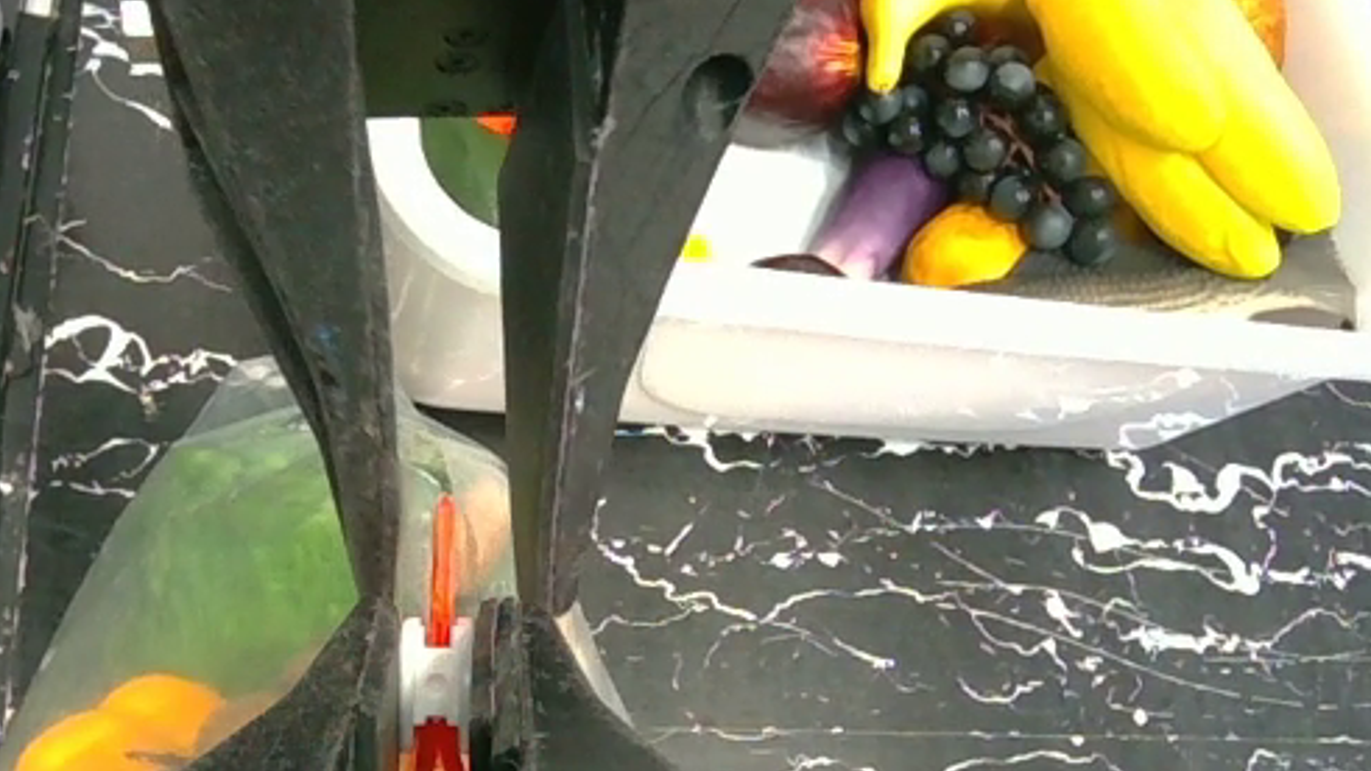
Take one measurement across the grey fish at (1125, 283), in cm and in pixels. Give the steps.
Actual size ≈ 13.8 cm
Opposite edges: (992, 283), (1350, 283)
Apparent size = 1350 - 992 = 358 px
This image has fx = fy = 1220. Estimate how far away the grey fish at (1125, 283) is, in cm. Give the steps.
Depth = focal length * actual size / apparent size = 1220 * 13.8 / 358 = 47.0 cm
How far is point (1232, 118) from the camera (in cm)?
43.1
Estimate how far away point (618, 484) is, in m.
0.473
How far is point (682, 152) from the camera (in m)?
0.138
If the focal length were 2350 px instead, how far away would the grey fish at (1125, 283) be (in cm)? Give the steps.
Depth = focal length * actual size / apparent size = 2350 * 13.8 / 358 = 90.6 cm
